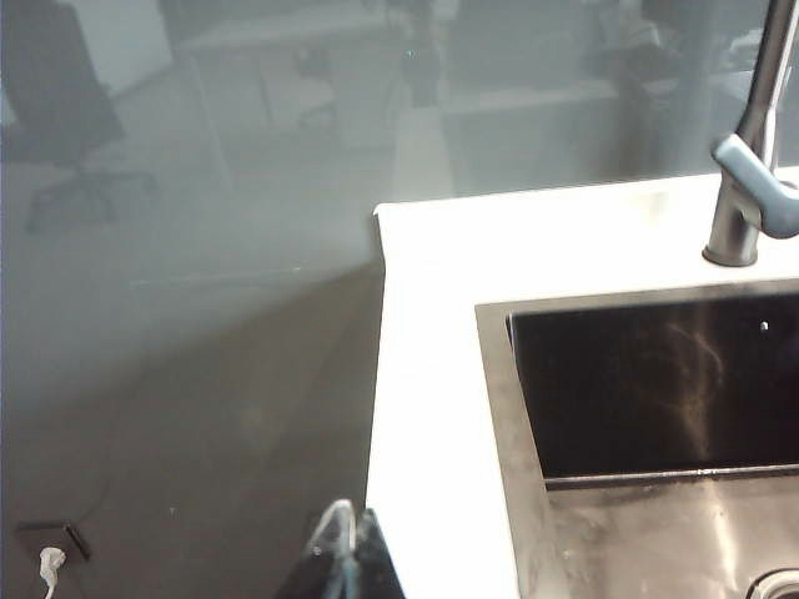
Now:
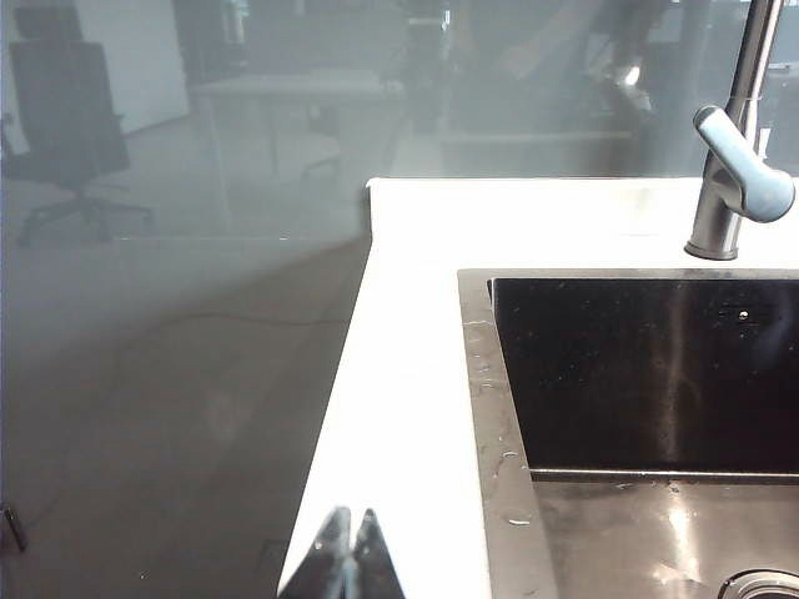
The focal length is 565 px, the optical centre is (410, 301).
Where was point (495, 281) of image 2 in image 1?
[513, 316]
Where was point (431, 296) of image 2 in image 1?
[451, 341]
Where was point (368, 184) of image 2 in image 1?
[376, 210]
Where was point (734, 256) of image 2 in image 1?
[754, 261]
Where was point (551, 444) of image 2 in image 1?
[579, 455]
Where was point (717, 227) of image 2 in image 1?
[735, 235]
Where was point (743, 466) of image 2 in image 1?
[767, 459]
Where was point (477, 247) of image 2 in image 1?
[492, 267]
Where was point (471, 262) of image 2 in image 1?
[487, 289]
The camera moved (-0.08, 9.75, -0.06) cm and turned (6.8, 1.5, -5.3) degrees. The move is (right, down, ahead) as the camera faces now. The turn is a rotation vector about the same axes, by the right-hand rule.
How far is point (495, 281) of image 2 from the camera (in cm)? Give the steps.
Match in image 1: (513, 316)
Lens distortion: small
Without the rotation = (513, 316) rotated by (-6.8, -1.5, 5.3) degrees = (494, 392)
Disparity in y = 392 - 281 = 111 px
Pixels from centre = 392 - 301 = 91 px
Depth = (focal length × move down - pixels from centre × move ahead) / disparity = (565 × 9.75 - 91 × (-0.06)) / 111 = (5508.75 - (-5.46)) / 111 = 5514.21 / 111 = 49.7 cm
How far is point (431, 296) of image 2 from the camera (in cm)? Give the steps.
Match in image 1: (451, 341)
Lens distortion: small
Without the rotation = (451, 341) rotated by (-6.8, -1.5, 5.3) degrees = (430, 412)
Disparity in y = 412 - 296 = 116 px
Pixels from centre = 412 - 301 = 111 px
Depth = (focal length × move down - pixels from centre × move ahead) / disparity = (565 × 9.75 - 111 × (-0.06)) / 116 = (5508.75 - (-6.66)) / 116 = 5515.41 / 116 = 47.5 cm
